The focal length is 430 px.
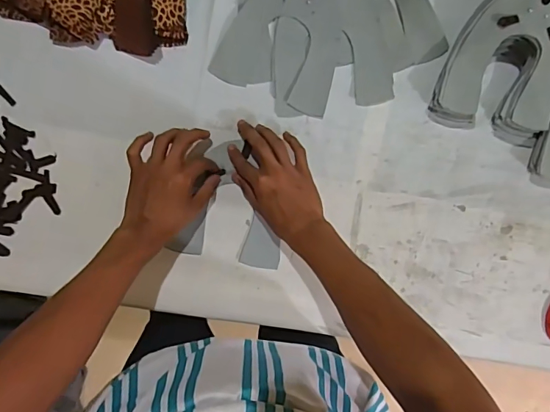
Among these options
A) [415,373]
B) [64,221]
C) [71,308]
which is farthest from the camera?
[64,221]

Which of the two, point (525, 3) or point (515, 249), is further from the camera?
point (515, 249)

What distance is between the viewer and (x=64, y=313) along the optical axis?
1.235 ft

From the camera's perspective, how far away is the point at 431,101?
1.898ft

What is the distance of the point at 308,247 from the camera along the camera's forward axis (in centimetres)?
49.1

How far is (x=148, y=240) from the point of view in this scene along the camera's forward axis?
0.485m

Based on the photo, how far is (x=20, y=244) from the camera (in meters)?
0.576

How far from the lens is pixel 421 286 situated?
23.88 inches

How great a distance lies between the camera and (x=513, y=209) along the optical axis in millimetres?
609

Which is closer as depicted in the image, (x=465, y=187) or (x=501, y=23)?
(x=501, y=23)

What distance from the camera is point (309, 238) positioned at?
1.628 feet

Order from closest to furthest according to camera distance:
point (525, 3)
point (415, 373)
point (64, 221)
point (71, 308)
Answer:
1. point (415, 373)
2. point (71, 308)
3. point (525, 3)
4. point (64, 221)

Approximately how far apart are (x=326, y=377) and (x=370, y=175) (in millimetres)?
275

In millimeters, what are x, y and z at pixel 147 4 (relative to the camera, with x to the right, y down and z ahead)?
(-153, -242, 537)

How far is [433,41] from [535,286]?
374mm

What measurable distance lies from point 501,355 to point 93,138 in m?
0.645

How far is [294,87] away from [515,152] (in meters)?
0.319

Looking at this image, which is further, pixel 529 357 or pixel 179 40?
pixel 529 357

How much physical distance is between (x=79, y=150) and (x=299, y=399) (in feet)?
1.350

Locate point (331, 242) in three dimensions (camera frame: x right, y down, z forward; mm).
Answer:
(64, 41, 479)

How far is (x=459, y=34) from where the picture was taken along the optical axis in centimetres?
55.8

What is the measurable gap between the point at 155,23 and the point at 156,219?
0.803 feet

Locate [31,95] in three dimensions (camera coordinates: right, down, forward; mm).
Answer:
(-307, -139, 564)
